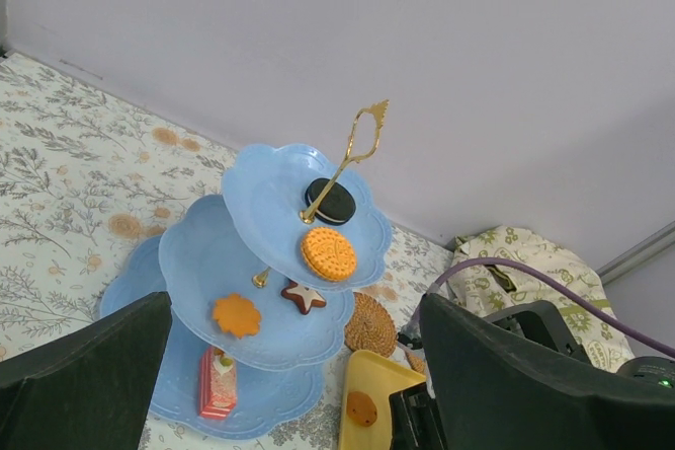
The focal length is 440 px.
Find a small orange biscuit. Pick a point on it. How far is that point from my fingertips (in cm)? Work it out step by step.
Where the fingertips would meet: at (296, 303), depth ≈ 14.9 cm
Small orange biscuit: at (326, 247), depth ≈ 34.3 cm
Ahead = object depth − fingertip depth = 34.3 − 14.9 = 19.4 cm
Right of the fingertips ≈ 2.1 cm
Down from the fingertips ≈ -1.9 cm
Total distance = √(ahead² + right² + down²) = √(19.4² + 2.1² + (-1.9)²) = 19.6 cm
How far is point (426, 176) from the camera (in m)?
0.779
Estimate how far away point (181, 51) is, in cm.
63.8
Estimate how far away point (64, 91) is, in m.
0.626
